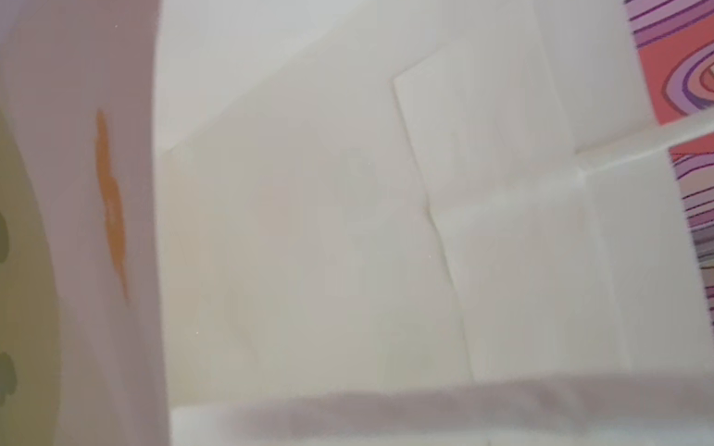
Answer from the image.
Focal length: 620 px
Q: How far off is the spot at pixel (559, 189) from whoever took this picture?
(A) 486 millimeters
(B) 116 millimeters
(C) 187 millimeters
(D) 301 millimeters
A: (C)
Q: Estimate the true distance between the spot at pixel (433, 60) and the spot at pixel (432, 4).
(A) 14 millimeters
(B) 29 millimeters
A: (A)
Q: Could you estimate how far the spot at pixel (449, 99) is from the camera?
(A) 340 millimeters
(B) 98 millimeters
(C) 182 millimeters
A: (C)
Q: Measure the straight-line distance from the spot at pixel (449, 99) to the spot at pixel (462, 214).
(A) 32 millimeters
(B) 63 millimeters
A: (A)
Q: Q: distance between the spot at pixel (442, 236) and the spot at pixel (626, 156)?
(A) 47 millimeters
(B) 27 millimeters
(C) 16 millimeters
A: (A)
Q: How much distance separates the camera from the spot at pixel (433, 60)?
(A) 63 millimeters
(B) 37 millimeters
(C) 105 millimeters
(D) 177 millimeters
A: (D)
